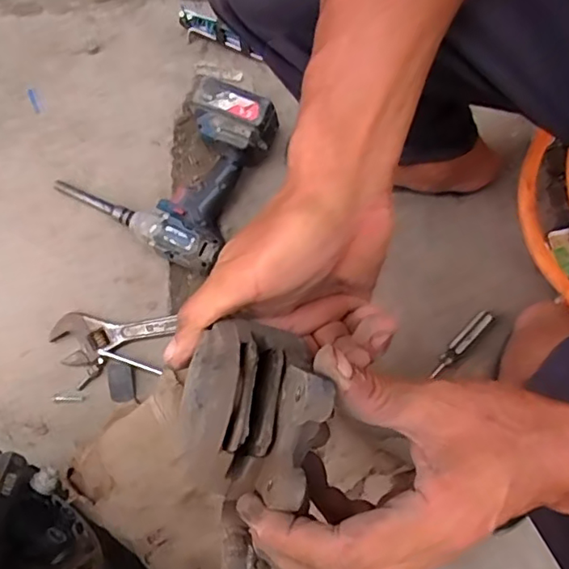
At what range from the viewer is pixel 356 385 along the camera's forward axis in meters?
0.244

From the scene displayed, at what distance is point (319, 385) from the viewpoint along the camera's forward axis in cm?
23.4

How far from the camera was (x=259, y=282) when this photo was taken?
0.903 feet

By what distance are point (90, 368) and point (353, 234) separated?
0.557m

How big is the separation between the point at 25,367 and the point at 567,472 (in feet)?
2.256

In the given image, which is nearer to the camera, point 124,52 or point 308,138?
point 308,138

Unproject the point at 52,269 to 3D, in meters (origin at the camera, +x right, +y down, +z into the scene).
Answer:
(-0.322, -0.021, 0.780)

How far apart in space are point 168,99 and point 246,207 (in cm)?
20.4

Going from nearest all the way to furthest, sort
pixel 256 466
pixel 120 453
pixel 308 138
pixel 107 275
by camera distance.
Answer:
pixel 256 466
pixel 308 138
pixel 120 453
pixel 107 275

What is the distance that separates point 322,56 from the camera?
0.297 metres

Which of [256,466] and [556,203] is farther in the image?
[556,203]

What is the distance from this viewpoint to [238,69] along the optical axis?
2.707 feet

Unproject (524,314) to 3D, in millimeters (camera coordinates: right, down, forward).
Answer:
(301, 37, 704)

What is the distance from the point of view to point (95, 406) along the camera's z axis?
2.431ft

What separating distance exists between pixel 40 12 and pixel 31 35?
0.133 ft

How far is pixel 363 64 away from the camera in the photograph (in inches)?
11.35

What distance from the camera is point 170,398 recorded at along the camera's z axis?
1.621 ft

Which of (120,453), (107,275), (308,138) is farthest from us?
(107,275)

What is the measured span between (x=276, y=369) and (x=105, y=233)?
595 mm

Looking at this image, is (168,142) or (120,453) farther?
(168,142)

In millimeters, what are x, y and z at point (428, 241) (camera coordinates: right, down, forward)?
(199, -60, 774)

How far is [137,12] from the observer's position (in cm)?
84.6

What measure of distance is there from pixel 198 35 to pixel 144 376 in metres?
0.499
